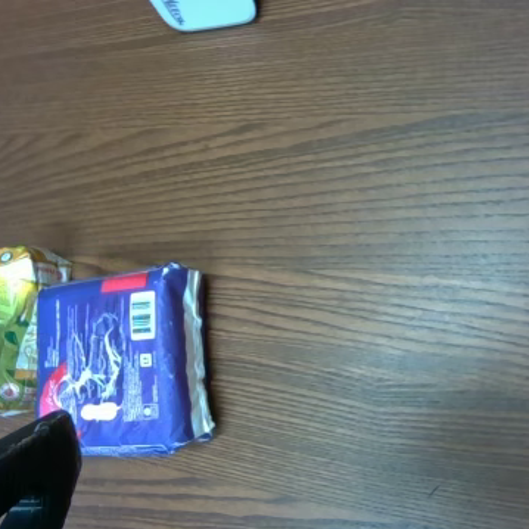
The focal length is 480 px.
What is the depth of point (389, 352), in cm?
33.3
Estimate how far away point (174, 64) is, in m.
0.435
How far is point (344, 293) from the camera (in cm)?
35.0
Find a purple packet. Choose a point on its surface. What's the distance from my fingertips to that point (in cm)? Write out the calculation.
Where the fingertips would meet: at (305, 438), depth ≈ 9.5 cm
Purple packet: at (120, 330), depth ≈ 33.5 cm
Ahead = object depth - fingertip depth = 33.5 - 9.5 = 24.0 cm
Right of the fingertips ≈ -13.1 cm
Down from the fingertips ≈ 1.3 cm
Distance = √(ahead² + right² + down²) = √(24.0² + (-13.1)² + 1.3²) = 27.4 cm
